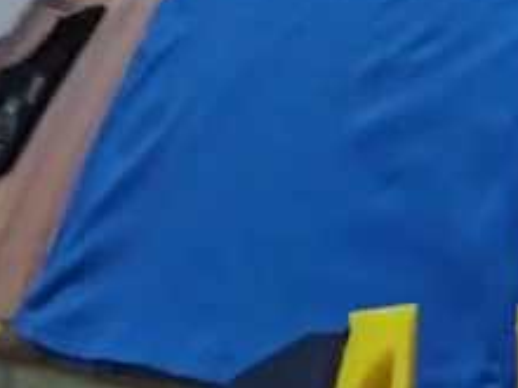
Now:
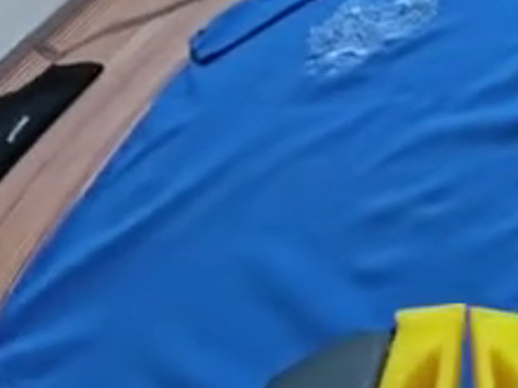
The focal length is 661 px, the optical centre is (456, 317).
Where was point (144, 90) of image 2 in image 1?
[140, 18]
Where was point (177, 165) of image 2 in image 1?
[168, 92]
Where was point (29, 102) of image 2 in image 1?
[43, 59]
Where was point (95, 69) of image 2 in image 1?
[99, 10]
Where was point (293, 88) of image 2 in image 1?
out of view
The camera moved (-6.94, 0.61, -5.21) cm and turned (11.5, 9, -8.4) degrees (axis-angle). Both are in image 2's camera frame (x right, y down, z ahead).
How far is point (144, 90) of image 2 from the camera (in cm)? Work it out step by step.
Same point in image 1: (140, 18)
Lens distortion: too large to triangulate
Estimated depth: about 92.5 cm
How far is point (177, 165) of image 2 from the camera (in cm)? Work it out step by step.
Same point in image 1: (168, 92)
Lens distortion: too large to triangulate
Estimated depth: about 68.0 cm
